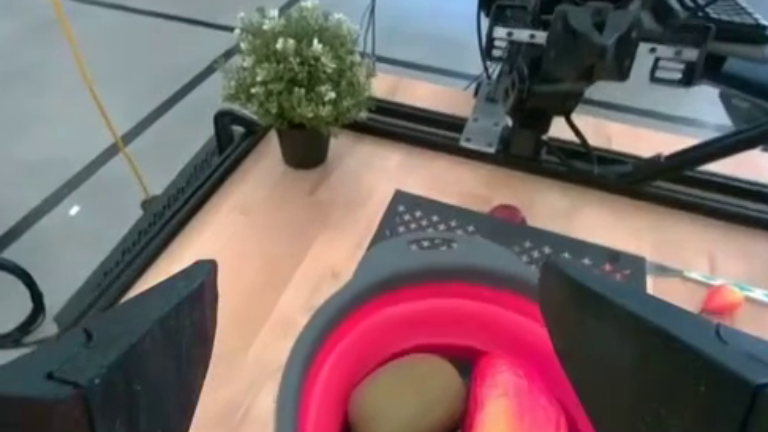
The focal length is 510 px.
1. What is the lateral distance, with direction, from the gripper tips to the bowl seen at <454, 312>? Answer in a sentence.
It comes to 68 mm right.
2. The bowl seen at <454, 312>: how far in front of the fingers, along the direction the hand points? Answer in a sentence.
The bowl seen at <454, 312> is 183 mm ahead.
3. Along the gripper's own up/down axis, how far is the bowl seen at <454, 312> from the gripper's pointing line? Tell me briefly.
Should be 131 mm down.
